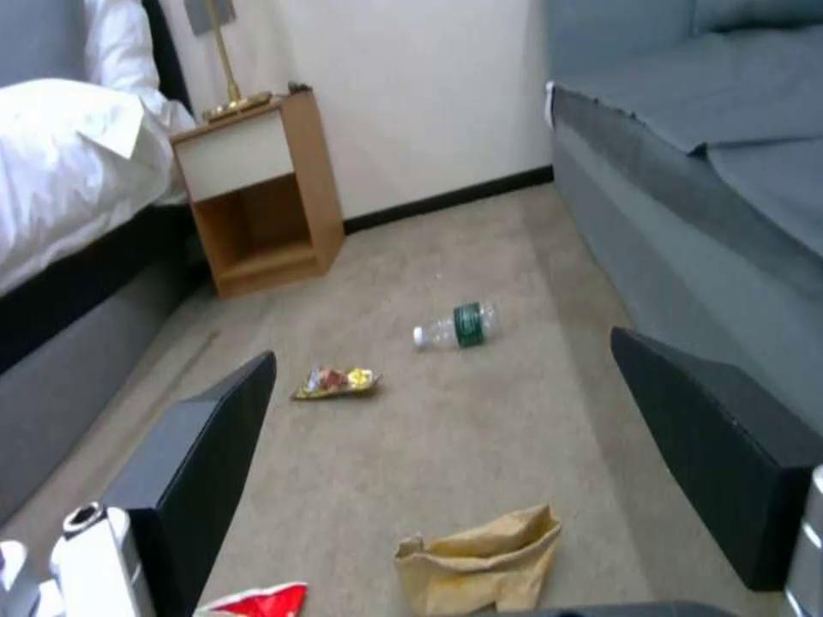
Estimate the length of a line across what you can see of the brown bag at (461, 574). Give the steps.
Physical span ≈ 17.2 cm
Edges: (403, 590), (555, 550)
Span in pixels = √((555 − 403)² + (590 − 550)²) = 157 px
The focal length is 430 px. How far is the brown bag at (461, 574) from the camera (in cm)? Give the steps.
Distance = focal length × physical span ÷ span in pixels = 430 × 17.2 ÷ 157 = 47.1 cm
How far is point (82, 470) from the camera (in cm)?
89.2
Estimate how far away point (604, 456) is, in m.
0.586
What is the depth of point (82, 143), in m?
1.058
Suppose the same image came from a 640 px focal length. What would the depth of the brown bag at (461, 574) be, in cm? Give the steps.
Distance = focal length × physical span ÷ span in pixels = 640 × 17.2 ÷ 157 = 70.1 cm
